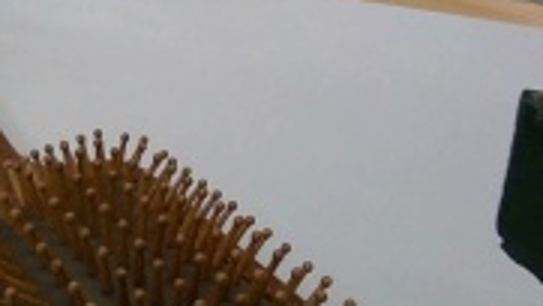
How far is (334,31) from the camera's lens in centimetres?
37.6

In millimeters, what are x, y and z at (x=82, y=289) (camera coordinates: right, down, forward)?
(-52, 37, 178)

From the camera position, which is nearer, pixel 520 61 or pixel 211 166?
pixel 211 166

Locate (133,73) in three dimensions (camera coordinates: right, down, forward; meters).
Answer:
(-0.070, -0.040, 0.320)

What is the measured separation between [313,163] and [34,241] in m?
0.124

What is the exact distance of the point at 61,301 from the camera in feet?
0.578

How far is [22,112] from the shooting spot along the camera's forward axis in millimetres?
283

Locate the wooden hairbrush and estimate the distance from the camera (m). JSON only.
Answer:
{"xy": [127, 295], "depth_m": 0.176}

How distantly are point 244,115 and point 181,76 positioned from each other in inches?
1.78

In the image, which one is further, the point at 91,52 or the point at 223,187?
the point at 91,52

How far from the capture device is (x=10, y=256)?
18.7 cm

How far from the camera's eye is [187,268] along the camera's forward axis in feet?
0.604

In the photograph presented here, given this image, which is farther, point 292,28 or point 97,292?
point 292,28

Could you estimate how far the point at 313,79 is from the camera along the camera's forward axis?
0.329 metres

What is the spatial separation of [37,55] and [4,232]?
0.162m

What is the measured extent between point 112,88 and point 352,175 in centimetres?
12.1

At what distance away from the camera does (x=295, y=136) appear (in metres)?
0.288

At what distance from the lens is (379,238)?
24.3 cm
